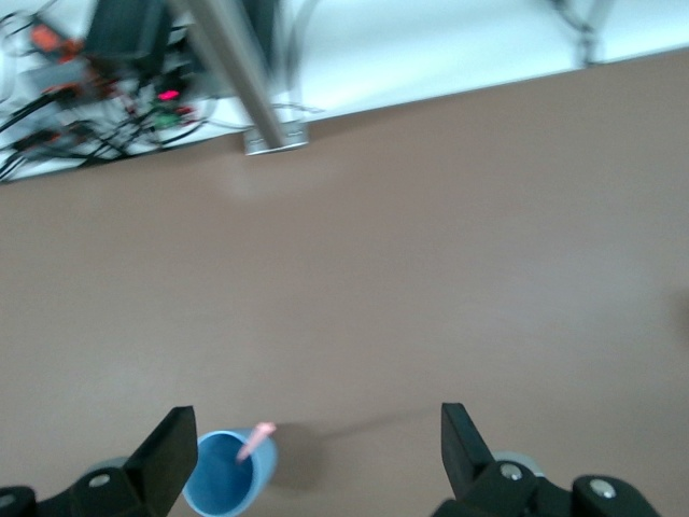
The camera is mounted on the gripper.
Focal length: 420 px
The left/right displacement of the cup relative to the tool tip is 0.119 m left.
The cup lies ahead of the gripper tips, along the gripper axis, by 0.248 m.
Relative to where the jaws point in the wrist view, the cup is 0.208 m down.
